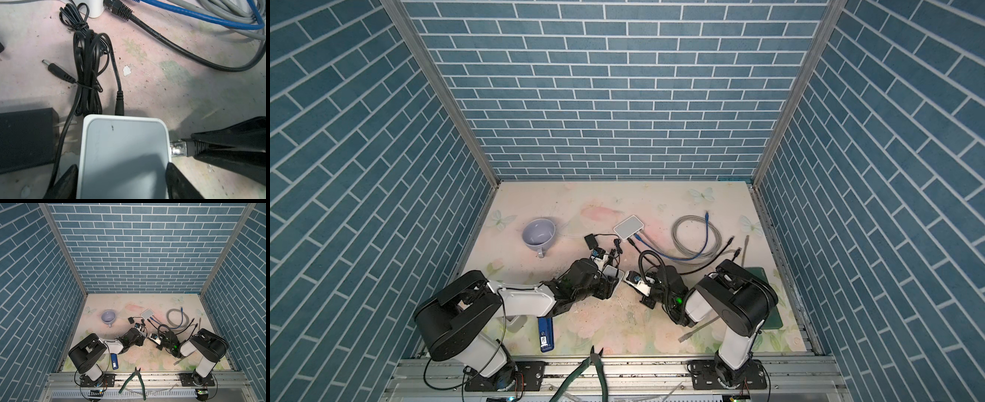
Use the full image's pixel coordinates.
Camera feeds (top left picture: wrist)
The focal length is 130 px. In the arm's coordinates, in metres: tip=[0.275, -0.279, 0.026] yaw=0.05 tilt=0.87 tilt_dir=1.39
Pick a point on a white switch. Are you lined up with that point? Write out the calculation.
White switch: pixel (125, 148)
Spot straight below the gripper: (119, 169)
Offset right in the picture ~ 0.004 m
Offset up in the picture ~ 0.013 m
Picture right, in the arm's axes = (cos(yaw), sin(yaw)) = (cos(0.05), sin(0.05)) = (0.999, 0.050)
Picture up, in the arm's axes = (-sin(yaw), cos(yaw)) = (-0.050, 0.999)
Move = offset right * picture right + offset up * picture up = 0.004 * (0.999, 0.050) + 0.013 * (-0.050, 0.999) = (0.003, 0.013) m
Target = tip + move = (0.275, -0.279) + (0.003, 0.013) = (0.278, -0.266) m
Distance to move = sqrt(0.003**2 + 0.013**2) = 0.013 m
Lined up (within 0.02 m)? 0.013 < 0.02, so yes
